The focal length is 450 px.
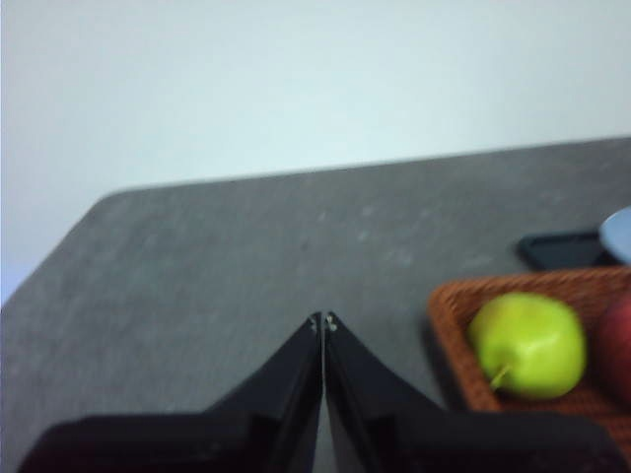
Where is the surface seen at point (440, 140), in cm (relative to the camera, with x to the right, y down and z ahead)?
(20.9, -17.3, 80.1)

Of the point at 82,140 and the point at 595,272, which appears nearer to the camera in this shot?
the point at 595,272

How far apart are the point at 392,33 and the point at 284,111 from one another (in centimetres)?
21.0

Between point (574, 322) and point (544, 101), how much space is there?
606 mm

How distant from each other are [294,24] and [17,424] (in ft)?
1.996

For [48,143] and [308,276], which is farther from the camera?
[48,143]

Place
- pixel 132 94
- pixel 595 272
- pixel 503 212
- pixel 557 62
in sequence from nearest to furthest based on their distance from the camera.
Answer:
pixel 595 272, pixel 503 212, pixel 132 94, pixel 557 62

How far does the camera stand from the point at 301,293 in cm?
48.0

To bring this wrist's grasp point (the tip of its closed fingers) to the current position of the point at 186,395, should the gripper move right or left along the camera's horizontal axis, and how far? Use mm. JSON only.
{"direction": "left", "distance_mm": 111}

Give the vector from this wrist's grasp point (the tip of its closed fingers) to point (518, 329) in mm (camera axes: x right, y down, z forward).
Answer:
(126, 33, 158)

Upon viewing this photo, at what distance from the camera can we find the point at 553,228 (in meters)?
0.554

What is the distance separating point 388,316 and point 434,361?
0.068 meters

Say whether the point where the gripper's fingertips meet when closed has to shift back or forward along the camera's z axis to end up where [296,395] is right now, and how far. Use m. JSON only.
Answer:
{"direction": "back", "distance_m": 0.048}

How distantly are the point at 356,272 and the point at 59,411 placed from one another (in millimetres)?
306

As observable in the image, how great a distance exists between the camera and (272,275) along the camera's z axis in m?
0.513

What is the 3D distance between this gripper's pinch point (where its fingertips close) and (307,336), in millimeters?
20

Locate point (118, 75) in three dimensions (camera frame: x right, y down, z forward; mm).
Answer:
(-312, -248, 689)

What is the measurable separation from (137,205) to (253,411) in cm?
71.4

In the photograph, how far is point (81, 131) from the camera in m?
0.722

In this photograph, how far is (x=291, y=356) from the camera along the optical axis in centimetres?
10.1

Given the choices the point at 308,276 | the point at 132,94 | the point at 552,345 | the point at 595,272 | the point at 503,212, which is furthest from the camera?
the point at 132,94

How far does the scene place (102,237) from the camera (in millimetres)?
634

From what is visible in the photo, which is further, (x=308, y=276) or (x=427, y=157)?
(x=427, y=157)

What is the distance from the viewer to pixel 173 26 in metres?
0.665

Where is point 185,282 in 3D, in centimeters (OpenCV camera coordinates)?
(-15.8, 5.2, 51.5)

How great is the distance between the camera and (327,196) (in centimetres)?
69.5

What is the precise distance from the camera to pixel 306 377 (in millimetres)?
93
